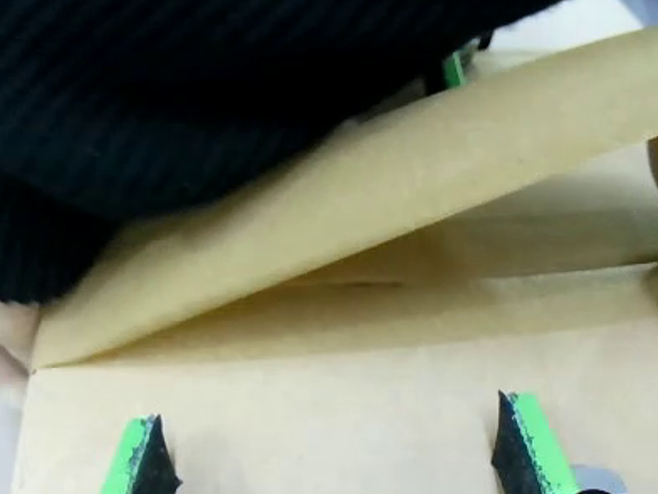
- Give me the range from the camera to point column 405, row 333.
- 16.7 centimeters.
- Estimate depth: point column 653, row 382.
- 15.0 centimeters.
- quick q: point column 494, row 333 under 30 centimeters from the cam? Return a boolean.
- True
